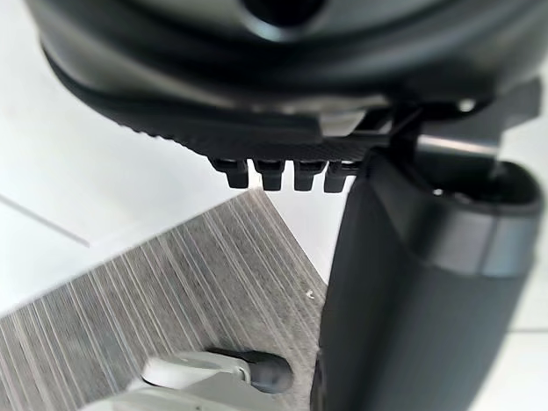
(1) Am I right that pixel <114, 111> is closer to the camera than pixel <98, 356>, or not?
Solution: yes
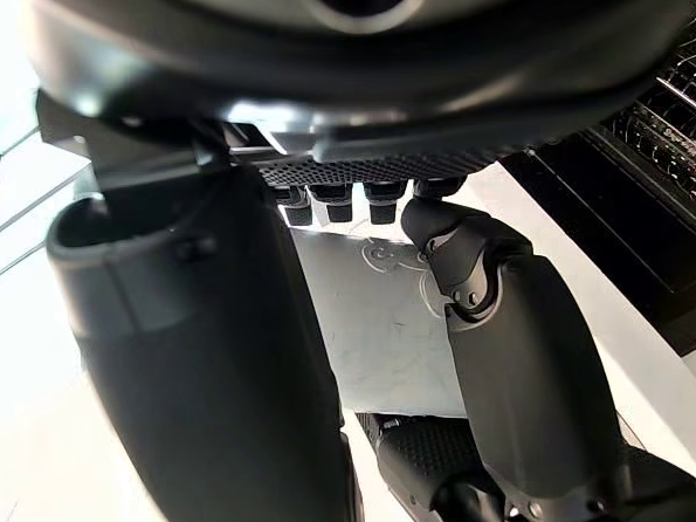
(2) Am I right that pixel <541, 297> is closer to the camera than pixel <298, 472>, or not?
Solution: no
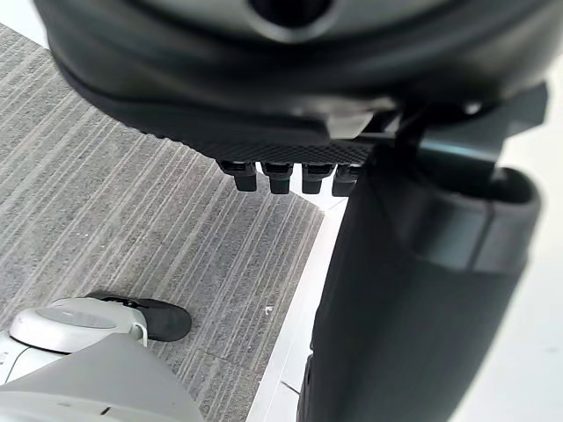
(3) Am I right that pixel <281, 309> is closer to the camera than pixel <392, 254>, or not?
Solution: no
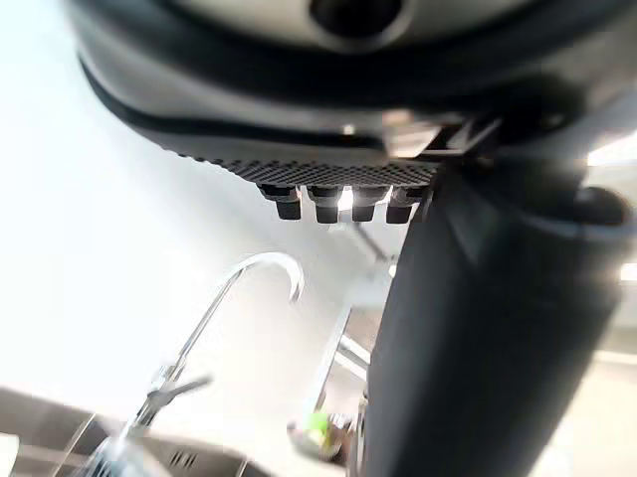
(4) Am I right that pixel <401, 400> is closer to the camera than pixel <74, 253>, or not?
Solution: yes
